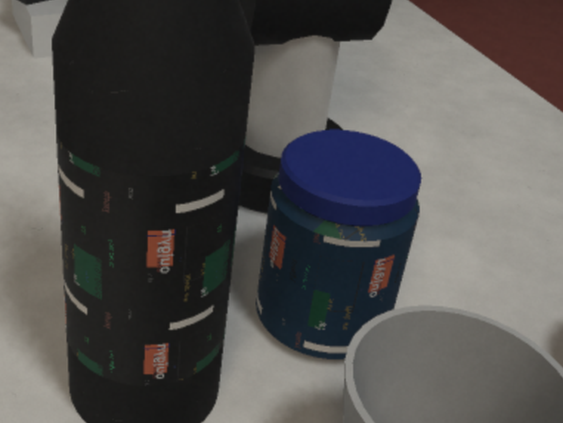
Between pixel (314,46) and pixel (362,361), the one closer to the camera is pixel (362,361).
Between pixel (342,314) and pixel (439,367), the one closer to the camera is pixel (439,367).
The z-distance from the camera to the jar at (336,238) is thirty-six centimetres.
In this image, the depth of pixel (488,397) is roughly thirty-three centimetres.
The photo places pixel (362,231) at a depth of thirty-six centimetres.
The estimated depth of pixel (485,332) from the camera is thirty-two centimetres.
